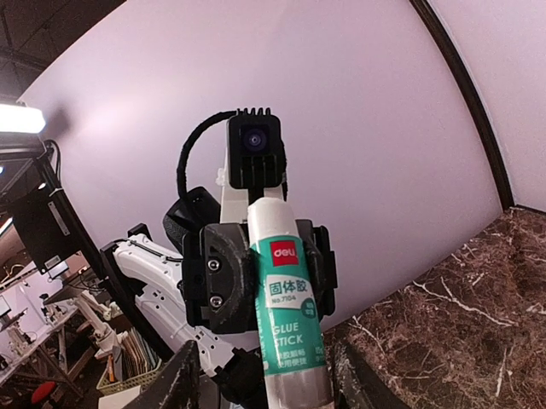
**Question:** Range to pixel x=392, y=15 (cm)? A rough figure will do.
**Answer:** 55 cm

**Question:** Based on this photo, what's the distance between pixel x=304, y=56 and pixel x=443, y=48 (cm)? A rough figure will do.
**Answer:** 35 cm

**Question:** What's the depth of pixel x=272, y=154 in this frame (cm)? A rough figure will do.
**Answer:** 19 cm

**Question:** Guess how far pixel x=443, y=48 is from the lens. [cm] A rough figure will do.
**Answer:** 55 cm

